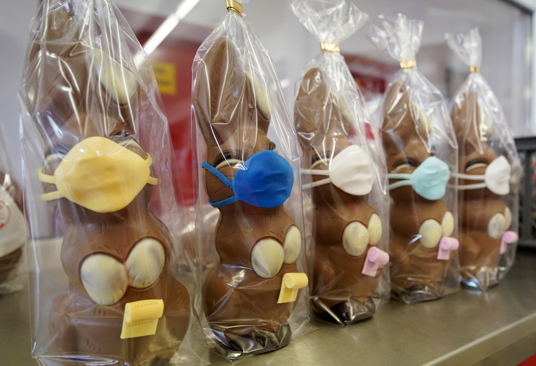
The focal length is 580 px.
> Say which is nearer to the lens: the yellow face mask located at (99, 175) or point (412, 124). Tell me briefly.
Looks like the yellow face mask located at (99, 175).
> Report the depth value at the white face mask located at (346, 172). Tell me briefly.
Somewhere near 45.2 centimeters.
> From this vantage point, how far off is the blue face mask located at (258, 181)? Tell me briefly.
It's 38.8 centimeters away.
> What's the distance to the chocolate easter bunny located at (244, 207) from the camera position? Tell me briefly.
It's about 39.9 centimeters away.
